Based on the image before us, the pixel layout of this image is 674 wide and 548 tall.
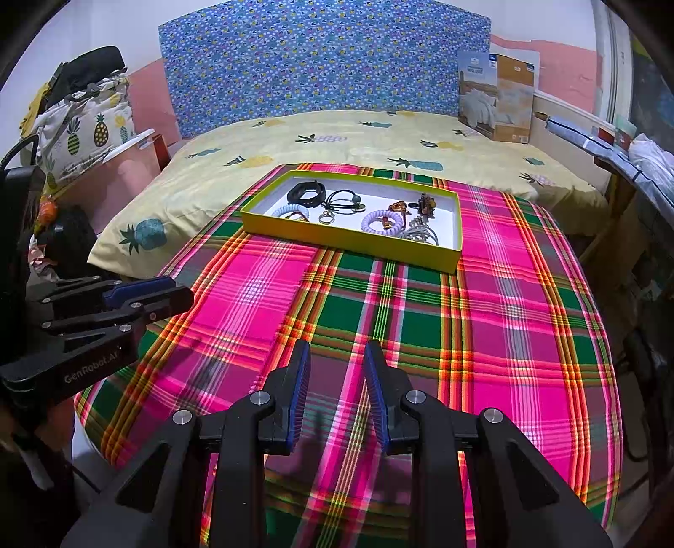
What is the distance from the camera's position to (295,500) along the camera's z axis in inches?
5.04

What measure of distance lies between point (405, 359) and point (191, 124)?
1.65m

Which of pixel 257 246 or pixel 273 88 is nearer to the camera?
pixel 257 246

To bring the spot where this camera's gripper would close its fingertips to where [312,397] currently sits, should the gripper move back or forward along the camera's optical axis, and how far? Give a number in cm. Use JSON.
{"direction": "forward", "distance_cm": 5.7}

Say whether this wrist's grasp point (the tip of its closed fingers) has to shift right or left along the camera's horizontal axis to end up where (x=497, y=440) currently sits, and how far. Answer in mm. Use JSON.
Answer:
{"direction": "right", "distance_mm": 44}

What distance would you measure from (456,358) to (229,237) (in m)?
0.31

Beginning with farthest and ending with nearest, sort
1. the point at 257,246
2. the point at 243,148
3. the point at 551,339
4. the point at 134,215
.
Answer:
the point at 243,148 → the point at 134,215 → the point at 257,246 → the point at 551,339

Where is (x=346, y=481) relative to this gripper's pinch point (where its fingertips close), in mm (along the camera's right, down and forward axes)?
(6, 98, 9)

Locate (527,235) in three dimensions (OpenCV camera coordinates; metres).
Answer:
(0.301, -0.074, 0.319)

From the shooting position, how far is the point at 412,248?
0.877 ft

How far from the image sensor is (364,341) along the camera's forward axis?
8.67 inches

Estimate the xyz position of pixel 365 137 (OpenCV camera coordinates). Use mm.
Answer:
(121, -582, 920)

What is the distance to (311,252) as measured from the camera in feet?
1.00

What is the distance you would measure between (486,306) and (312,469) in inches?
8.70

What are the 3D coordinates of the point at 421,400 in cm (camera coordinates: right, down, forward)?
(2.7, 3.7, 7.2)

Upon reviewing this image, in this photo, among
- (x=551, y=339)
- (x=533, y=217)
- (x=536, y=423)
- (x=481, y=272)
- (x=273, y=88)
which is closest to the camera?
(x=536, y=423)

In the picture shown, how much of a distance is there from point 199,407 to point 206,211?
52.3cm

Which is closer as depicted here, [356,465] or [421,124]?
[356,465]

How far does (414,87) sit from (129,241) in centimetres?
160.8

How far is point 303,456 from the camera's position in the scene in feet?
0.50

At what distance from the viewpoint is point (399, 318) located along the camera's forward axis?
9.25 inches

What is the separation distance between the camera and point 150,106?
0.94 metres

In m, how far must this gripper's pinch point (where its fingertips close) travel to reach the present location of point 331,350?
0.09

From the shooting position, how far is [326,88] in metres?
1.15

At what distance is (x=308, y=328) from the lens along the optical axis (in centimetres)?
23.2

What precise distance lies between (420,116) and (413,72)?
295 mm

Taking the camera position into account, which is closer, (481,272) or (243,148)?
(481,272)
